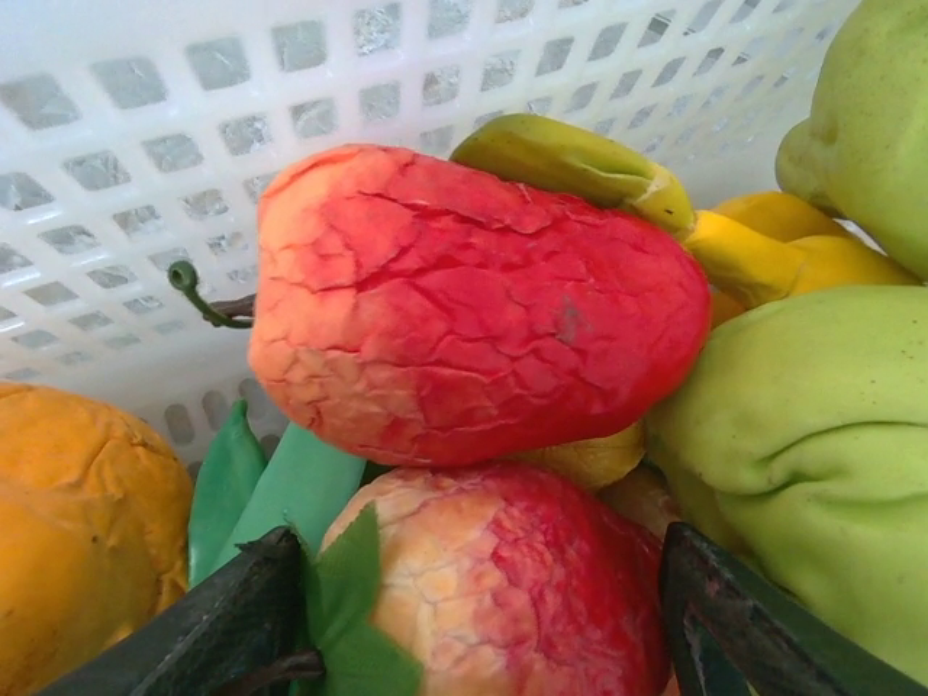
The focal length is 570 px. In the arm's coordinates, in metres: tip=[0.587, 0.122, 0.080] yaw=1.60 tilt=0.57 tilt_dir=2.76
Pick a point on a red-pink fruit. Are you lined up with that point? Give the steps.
Red-pink fruit: pixel (508, 580)
Going straight down, the gripper lands at: (481, 556)
Gap right in the picture ≈ -0.003 m
Gap up in the picture ≈ 0.004 m
Picture right, in the arm's axes = (cos(yaw), sin(yaw)) = (cos(1.60), sin(1.60)) = (-0.029, 1.000)
Picture up, in the arm's axes = (-sin(yaw), cos(yaw)) = (-1.000, -0.029)
Move = gap right * picture right + gap up * picture up = -0.003 * (-0.029, 1.000) + 0.004 * (-1.000, -0.029) = (-0.004, -0.003) m
New position = tip + move = (0.587, 0.122) + (-0.004, -0.003) = (0.583, 0.119) m
Length of the move = sqrt((-0.004)^2 + (-0.003)^2) = 0.005 m
Lined up (within 0.02 m)? 0.005 < 0.02, so yes
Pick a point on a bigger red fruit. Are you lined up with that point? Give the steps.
Bigger red fruit: pixel (479, 305)
Going straight down, the gripper lands at: (481, 556)
Gap right in the picture ≈ -0.007 m
Gap up in the picture ≈ 0.039 m
Picture right, in the arm's axes = (cos(yaw), sin(yaw)) = (cos(1.60), sin(1.60)) = (-0.029, 1.000)
Picture up, in the arm's axes = (-sin(yaw), cos(yaw)) = (-1.000, -0.029)
Move = gap right * picture right + gap up * picture up = -0.007 * (-0.029, 1.000) + 0.039 * (-1.000, -0.029) = (-0.039, -0.008) m
New position = tip + move = (0.587, 0.122) + (-0.039, -0.008) = (0.548, 0.114) m
Length of the move = sqrt((-0.039)^2 + (-0.008)^2) = 0.040 m
Lined up (within 0.02 m)? 0.040 >= 0.02, so no
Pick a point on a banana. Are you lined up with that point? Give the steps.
Banana: pixel (566, 160)
Going straight down, the gripper lands at: (481, 556)
Gap right in the picture ≈ 0.011 m
Gap up in the picture ≈ 0.065 m
Picture right, in the arm's axes = (cos(yaw), sin(yaw)) = (cos(1.60), sin(1.60)) = (-0.029, 1.000)
Picture up, in the arm's axes = (-sin(yaw), cos(yaw)) = (-1.000, -0.029)
Move = gap right * picture right + gap up * picture up = 0.011 * (-0.029, 1.000) + 0.065 * (-1.000, -0.029) = (-0.065, 0.009) m
New position = tip + move = (0.587, 0.122) + (-0.065, 0.009) = (0.522, 0.131) m
Length of the move = sqrt((-0.065)^2 + 0.009^2) = 0.066 m
Lined up (within 0.02 m)? 0.066 >= 0.02, so no
